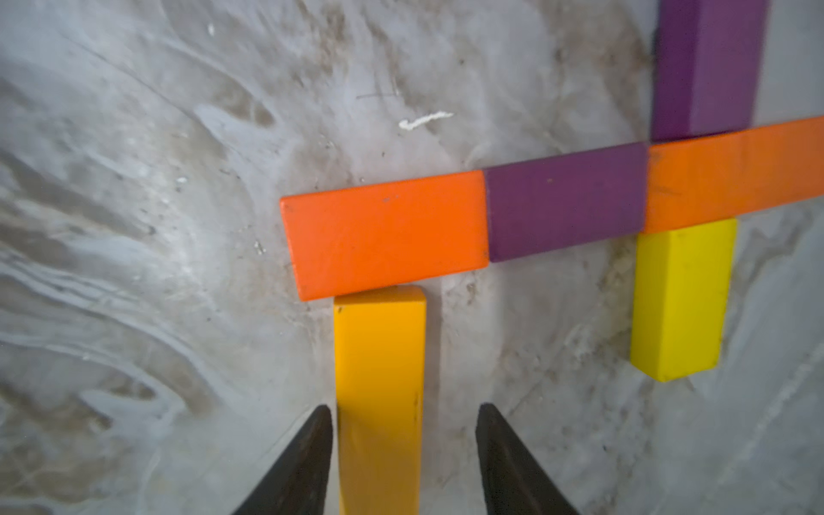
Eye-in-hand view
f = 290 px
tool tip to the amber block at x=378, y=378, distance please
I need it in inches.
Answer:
Around 0.6 inches
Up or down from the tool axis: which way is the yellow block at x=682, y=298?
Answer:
Up
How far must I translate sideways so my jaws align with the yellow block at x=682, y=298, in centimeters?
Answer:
Right: 10.7 centimeters
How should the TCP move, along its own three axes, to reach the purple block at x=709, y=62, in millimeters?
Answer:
Right: 97 millimeters, up: 98 millimeters and forward: 47 millimeters
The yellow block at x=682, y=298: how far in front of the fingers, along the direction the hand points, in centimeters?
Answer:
Around 3.2 centimeters
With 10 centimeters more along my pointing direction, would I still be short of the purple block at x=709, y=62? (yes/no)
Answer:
No
